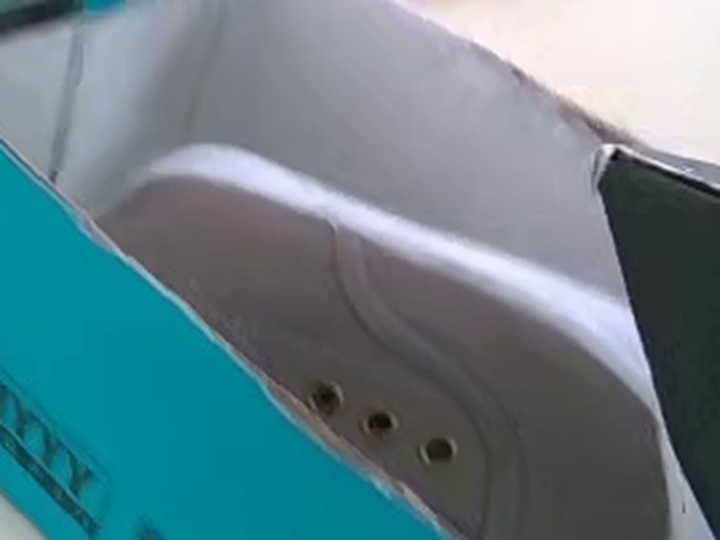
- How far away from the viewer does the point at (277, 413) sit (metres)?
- 0.172 m.
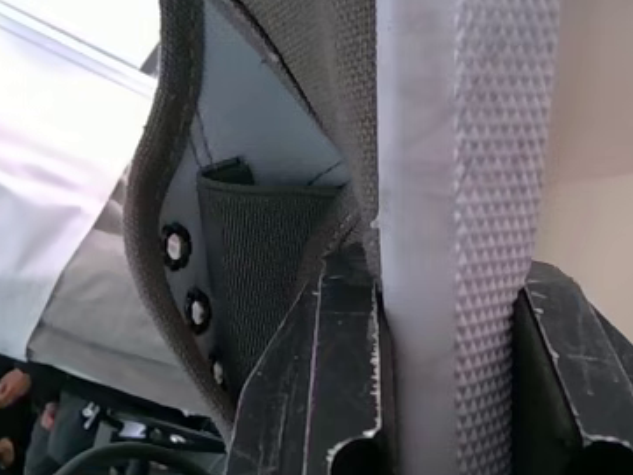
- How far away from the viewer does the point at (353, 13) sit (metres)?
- 0.077 m.
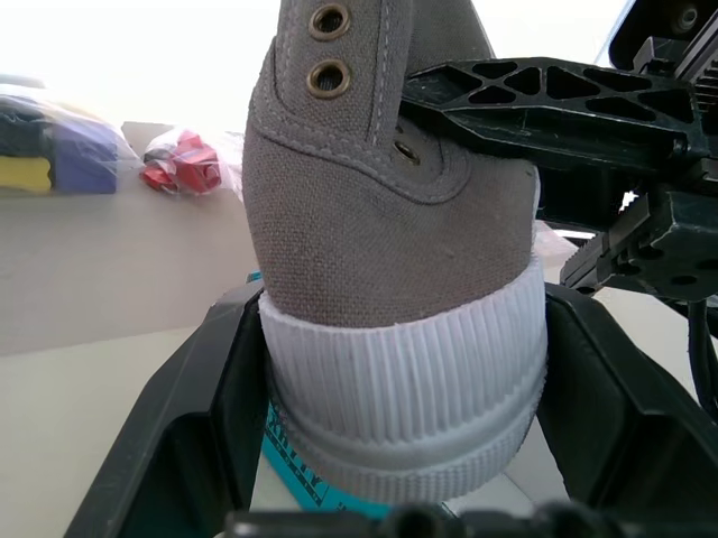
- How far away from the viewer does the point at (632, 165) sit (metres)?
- 0.097 m.
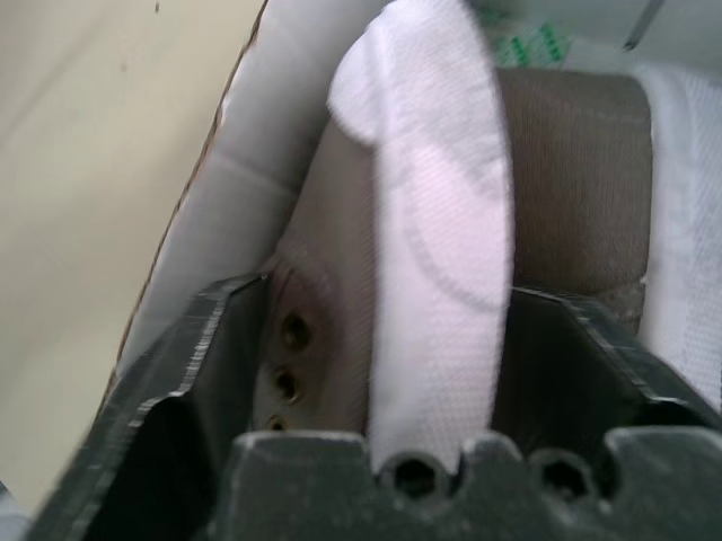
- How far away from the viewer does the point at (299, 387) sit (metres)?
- 0.093 m.
